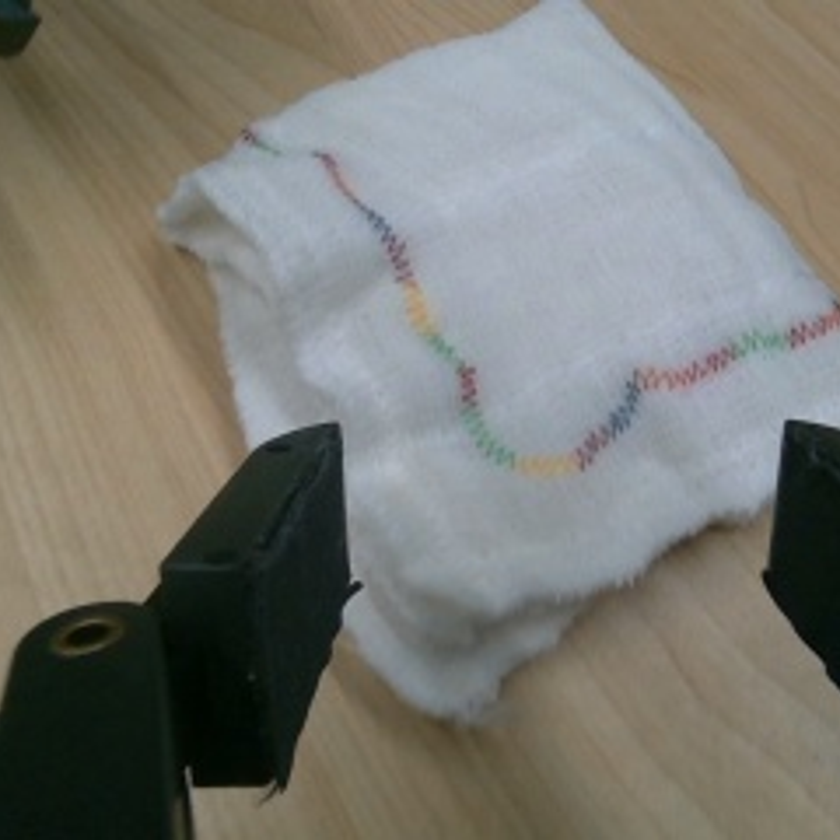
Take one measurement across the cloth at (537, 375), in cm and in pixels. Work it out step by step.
True span ≈ 13.4 cm
Edges: (344, 85), (656, 554)
Span in pixels = √((656 - 344)² + (554 - 85)²) = 563 px
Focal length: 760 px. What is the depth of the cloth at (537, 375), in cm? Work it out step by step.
Distance from the camera = focal length × true span / span in pixels = 760 × 13.4 / 563 = 18.1 cm
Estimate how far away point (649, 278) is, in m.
0.18
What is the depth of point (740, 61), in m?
0.26
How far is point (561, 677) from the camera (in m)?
0.15
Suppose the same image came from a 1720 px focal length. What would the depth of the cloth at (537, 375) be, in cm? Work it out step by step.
Distance from the camera = focal length × true span / span in pixels = 1720 × 13.4 / 563 = 40.9 cm
